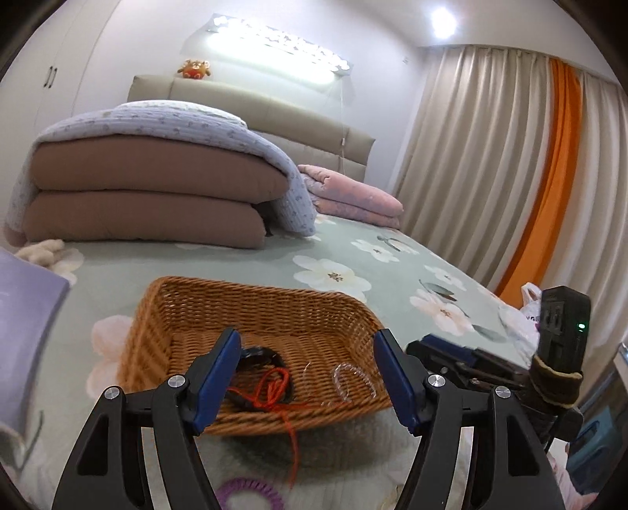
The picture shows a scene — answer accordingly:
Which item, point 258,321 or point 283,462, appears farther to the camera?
point 258,321

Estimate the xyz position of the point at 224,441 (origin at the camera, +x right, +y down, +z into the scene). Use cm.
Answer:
(-7.6, 15.5, 16.7)

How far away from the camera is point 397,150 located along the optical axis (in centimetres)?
210.4

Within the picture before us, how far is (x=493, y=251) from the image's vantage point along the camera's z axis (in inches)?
53.18

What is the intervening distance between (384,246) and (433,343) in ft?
2.80

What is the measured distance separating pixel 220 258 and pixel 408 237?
1232mm

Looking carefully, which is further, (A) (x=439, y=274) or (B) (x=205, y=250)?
(A) (x=439, y=274)

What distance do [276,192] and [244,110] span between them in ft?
3.68

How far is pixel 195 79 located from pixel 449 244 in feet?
7.19

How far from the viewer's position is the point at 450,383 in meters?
0.07

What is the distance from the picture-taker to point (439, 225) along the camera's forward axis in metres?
1.74

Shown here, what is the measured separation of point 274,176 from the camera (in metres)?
0.54

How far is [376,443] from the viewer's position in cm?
20.5

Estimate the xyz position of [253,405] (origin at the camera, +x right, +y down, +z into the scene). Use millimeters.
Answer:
(-44, 110, 168)

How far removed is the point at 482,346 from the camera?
0.45m

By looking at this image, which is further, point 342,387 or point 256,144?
point 256,144

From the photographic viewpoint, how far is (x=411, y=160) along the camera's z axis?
1.99 m
